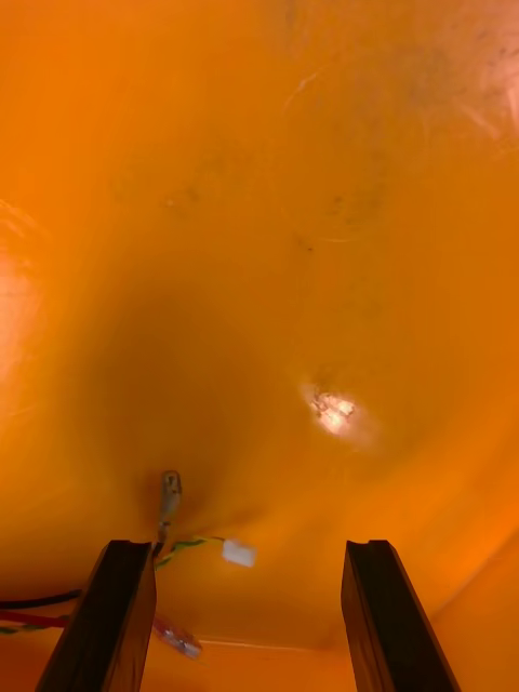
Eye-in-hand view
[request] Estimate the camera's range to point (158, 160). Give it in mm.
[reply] Depth: 76 millimetres.
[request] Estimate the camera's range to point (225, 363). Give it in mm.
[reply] Depth: 97 millimetres.
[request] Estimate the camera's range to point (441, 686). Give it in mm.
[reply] Depth: 67 millimetres.
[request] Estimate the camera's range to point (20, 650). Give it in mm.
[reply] Depth: 118 millimetres.
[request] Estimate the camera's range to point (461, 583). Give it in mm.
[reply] Depth: 153 millimetres.
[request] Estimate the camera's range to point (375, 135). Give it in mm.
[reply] Depth: 82 millimetres.
